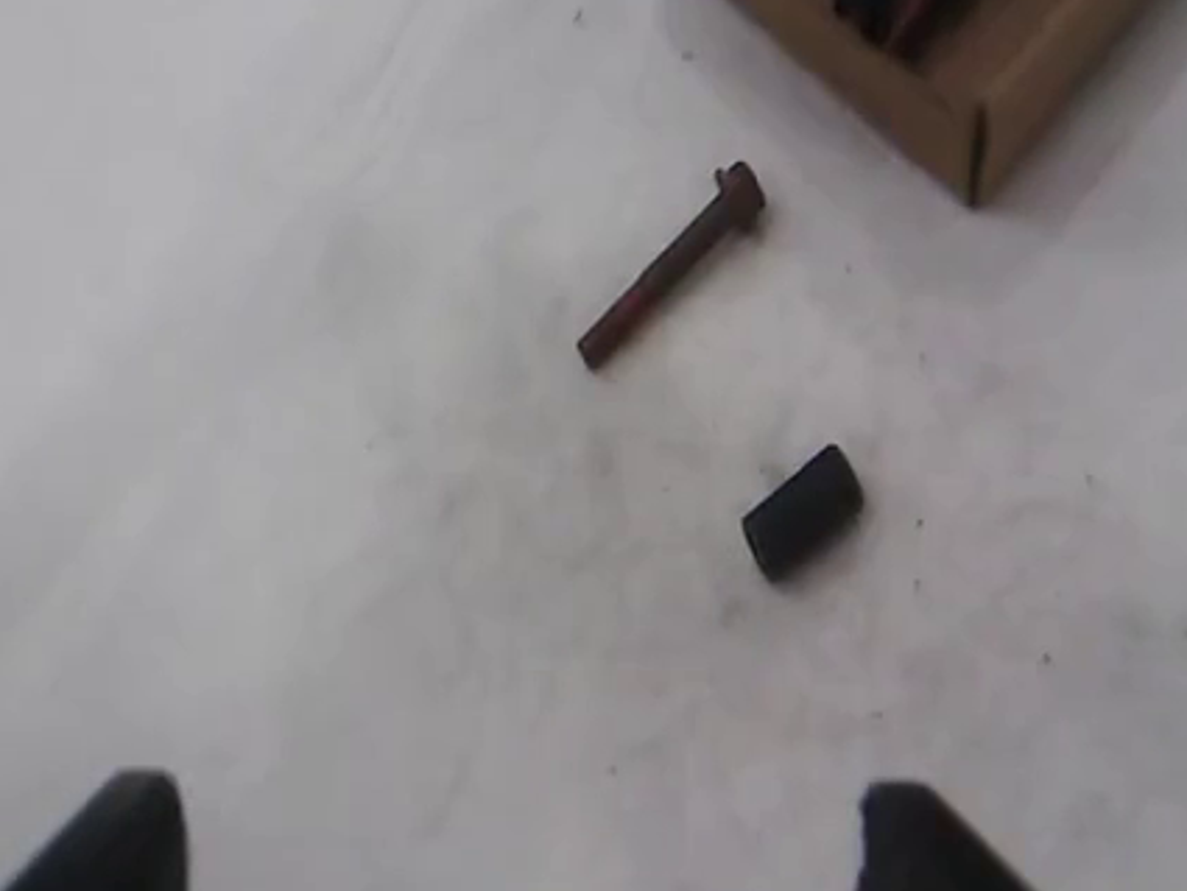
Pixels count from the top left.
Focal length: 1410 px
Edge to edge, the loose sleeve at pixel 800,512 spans 0.020 m.
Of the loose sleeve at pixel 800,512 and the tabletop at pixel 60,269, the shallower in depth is the loose sleeve.
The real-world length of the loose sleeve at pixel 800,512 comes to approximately 0.033 m.
